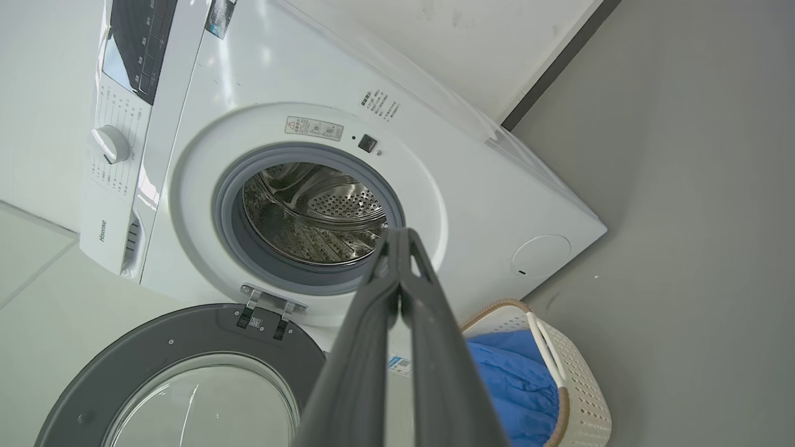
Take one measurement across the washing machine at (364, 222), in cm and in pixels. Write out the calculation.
Actual size ≈ 91.9 cm
Edges: (81, 222), (600, 222)
Size in the image = 600 - 81 = 519 px
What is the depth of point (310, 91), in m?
0.399
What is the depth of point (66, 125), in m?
0.953
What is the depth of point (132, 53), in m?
0.382
